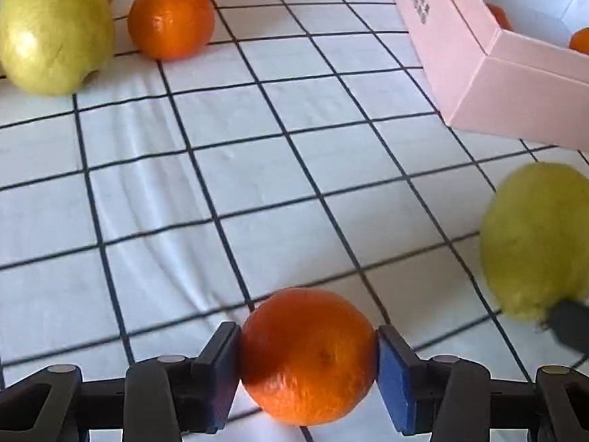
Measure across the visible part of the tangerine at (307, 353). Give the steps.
Physical size ~ 3.8 cm
Edge pixels: (307, 289), (307, 424)
Size in the image = 424 - 289 = 135 px
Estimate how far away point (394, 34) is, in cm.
32.1
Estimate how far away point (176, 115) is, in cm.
23.3
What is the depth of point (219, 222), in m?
0.202
